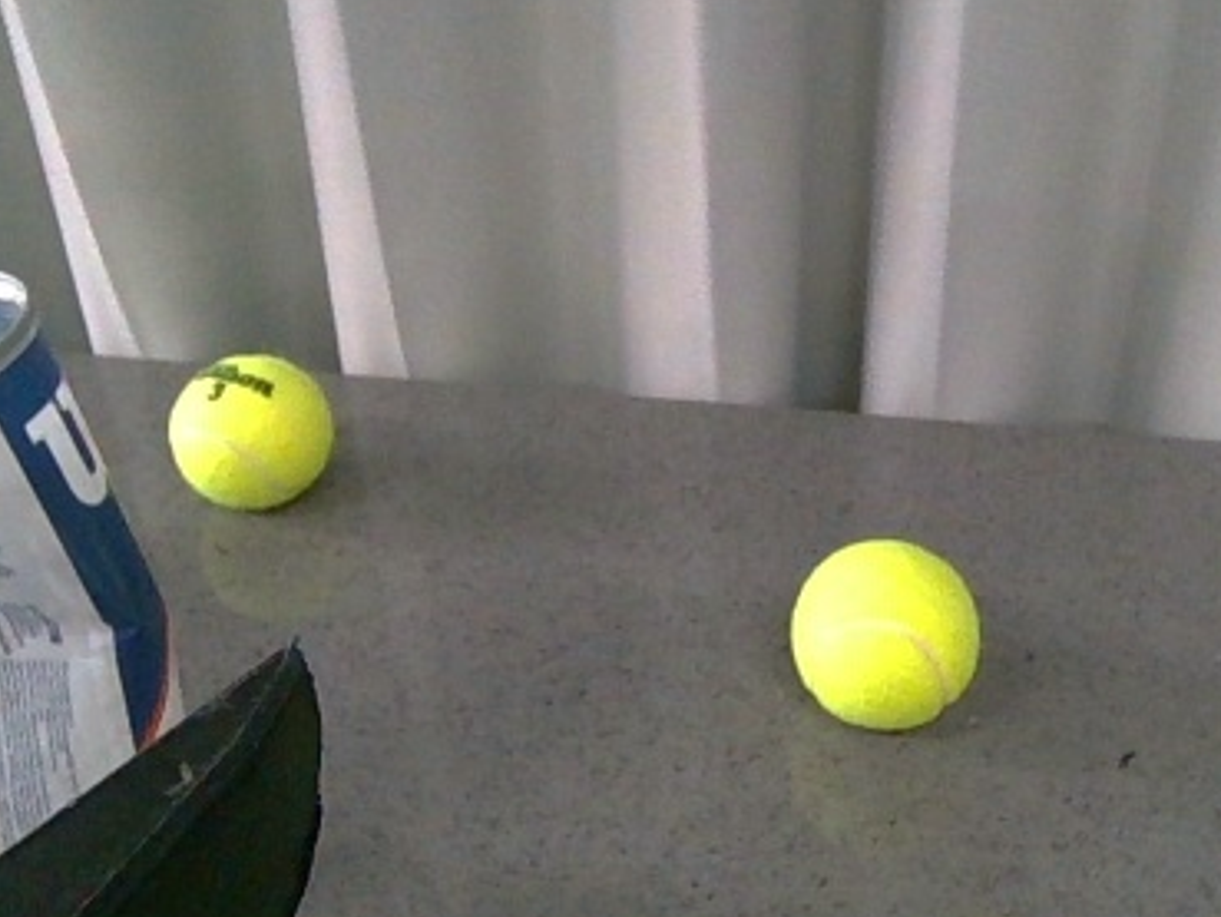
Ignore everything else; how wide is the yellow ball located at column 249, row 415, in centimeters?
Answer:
6.8 cm
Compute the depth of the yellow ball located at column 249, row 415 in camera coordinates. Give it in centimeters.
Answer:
56.5 cm
